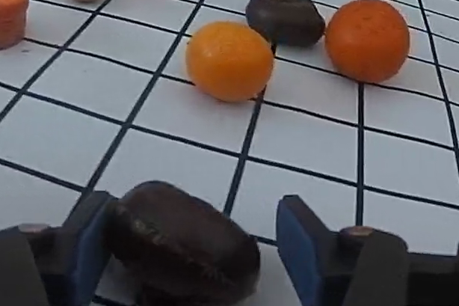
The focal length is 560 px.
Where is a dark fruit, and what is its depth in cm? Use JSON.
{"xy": [185, 254], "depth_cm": 12.1}
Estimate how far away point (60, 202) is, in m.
0.181
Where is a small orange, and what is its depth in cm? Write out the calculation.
Pixel: (227, 57)
Opposite edges: (189, 40), (268, 80)
Size in pixels = √((268 − 189)² + (80 − 40)²) = 89 px
Physical size ≈ 3.7 cm
Distance = focal length × physical size ÷ size in pixels = 560 × 3.7 ÷ 89 = 23.3 cm
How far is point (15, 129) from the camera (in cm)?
20.7
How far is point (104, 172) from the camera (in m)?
0.197
